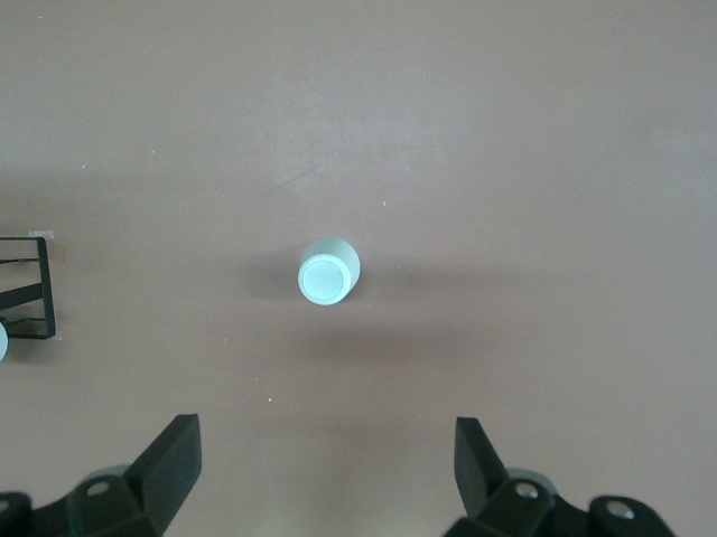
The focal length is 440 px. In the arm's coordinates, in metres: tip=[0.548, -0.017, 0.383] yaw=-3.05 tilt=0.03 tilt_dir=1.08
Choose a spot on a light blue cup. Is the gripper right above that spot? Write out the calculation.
Light blue cup: pixel (329, 271)
Spot straight below the gripper: (354, 282)
Offset right in the image ≈ -0.025 m
Offset up in the image ≈ 0.015 m
Image right, in the arm's axes = (cos(yaw), sin(yaw)) = (cos(-3.05), sin(-3.05)) = (-0.996, -0.091)
Image up, in the arm's axes = (-sin(yaw), cos(yaw)) = (0.091, -0.996)
Move = offset right × image right + offset up × image up = -0.025 × (-0.996, -0.091) + 0.015 × (0.091, -0.996) = (0.026, -0.013) m
Target = tip + move = (0.548, -0.017) + (0.026, -0.013) = (0.574, -0.030) m
Distance to move = √(0.026² + (-0.013)²) = 0.029 m
Lined up (within 0.02 m)? 0.029 ≥ 0.02, so no
